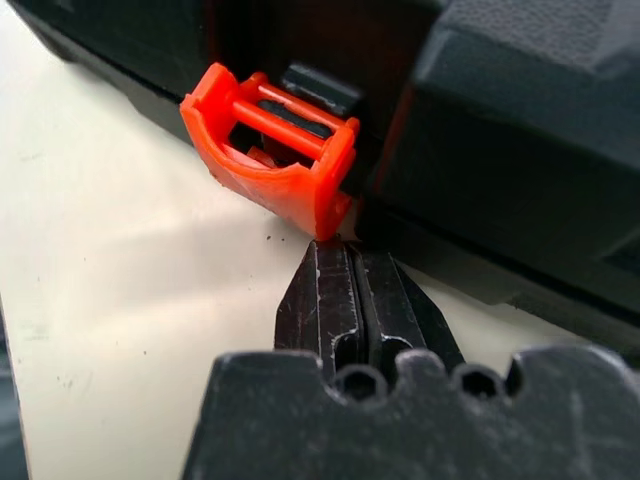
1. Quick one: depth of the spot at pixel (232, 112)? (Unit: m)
0.07m
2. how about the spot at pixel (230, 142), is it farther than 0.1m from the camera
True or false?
False
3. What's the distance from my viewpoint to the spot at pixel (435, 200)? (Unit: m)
0.07m
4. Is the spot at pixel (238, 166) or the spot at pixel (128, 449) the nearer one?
The spot at pixel (238, 166)
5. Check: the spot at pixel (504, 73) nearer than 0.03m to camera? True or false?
False
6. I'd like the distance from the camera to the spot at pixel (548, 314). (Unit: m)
0.08m
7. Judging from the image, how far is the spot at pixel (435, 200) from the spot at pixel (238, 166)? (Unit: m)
0.03m
